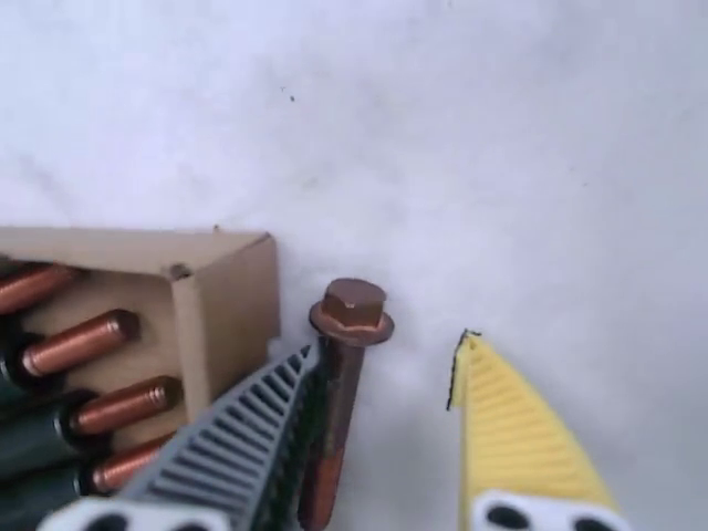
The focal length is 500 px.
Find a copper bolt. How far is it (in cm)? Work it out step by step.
Location: (90, 340)
Opposite edges: (25, 368), (137, 318)
Apparent size = √((137 - 25)² + (368 - 318)²) = 123 px
Actual size ≈ 3.3 cm
Distance from the camera = focal length × actual size / apparent size = 500 × 3.3 / 123 = 13.4 cm
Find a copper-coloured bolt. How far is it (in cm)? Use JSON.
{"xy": [35, 282], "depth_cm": 13.2}
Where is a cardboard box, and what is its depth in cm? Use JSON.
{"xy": [225, 329], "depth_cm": 11.2}
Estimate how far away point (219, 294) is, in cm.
10.9
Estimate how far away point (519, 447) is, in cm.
9.1
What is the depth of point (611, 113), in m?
0.11
